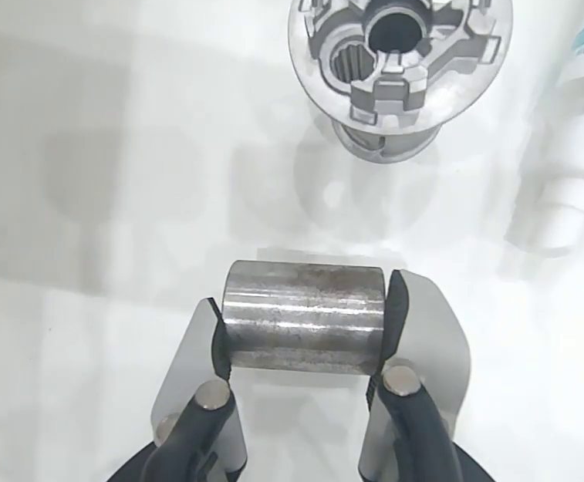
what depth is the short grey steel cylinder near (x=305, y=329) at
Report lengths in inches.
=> Around 4.3 inches.
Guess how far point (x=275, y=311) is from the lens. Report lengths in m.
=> Around 0.110 meters.
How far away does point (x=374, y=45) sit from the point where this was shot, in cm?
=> Around 10.5 centimeters.
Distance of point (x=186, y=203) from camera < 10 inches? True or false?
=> True.
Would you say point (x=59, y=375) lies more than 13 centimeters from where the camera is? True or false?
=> True.
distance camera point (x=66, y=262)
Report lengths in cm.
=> Around 18.5 centimeters.
